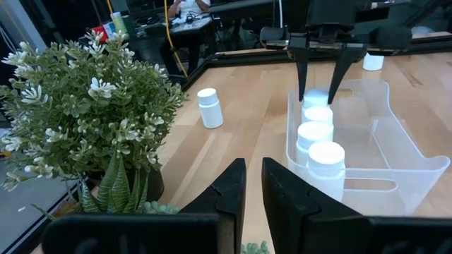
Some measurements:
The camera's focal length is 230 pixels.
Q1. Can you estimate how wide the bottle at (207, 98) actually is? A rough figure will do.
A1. About 4 cm

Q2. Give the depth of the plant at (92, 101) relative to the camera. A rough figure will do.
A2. About 21 cm

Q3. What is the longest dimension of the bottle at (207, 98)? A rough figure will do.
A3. About 8 cm

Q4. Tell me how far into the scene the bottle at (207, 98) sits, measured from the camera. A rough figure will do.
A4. About 43 cm

